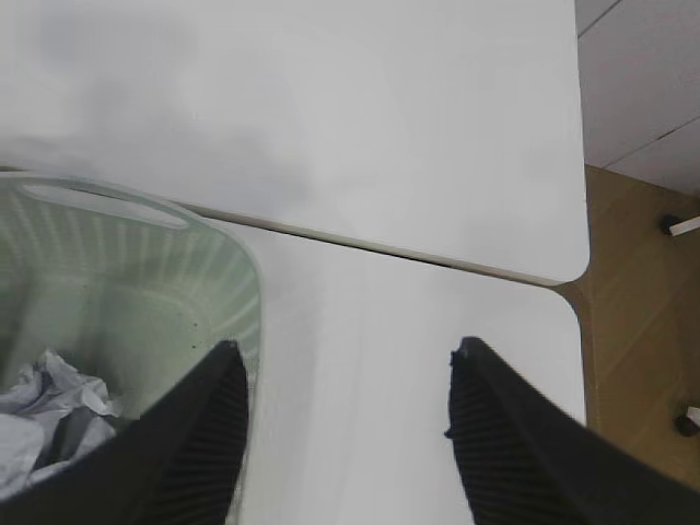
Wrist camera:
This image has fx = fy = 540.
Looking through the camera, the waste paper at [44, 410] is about 24.0 cm away.
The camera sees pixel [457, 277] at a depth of 38.5 cm.
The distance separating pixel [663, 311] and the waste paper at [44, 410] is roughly 155.5 cm.
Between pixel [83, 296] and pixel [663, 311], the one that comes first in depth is pixel [83, 296].
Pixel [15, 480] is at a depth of 23.2 cm.
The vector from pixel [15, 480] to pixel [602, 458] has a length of 25.0 cm.
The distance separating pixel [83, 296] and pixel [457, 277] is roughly 24.0 cm.
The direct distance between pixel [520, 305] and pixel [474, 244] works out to 5.6 cm.
